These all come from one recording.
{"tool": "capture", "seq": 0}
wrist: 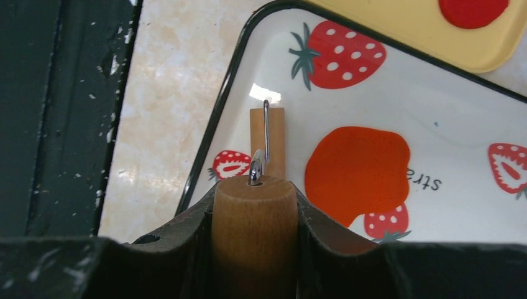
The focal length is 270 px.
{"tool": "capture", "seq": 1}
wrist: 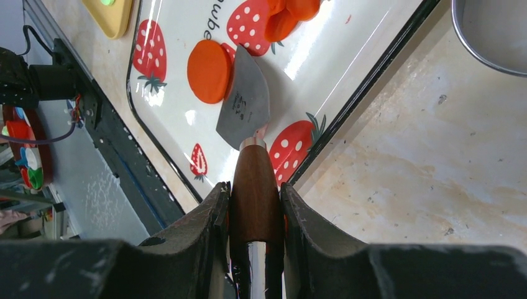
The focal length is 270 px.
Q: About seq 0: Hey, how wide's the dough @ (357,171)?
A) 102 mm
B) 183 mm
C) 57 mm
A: A
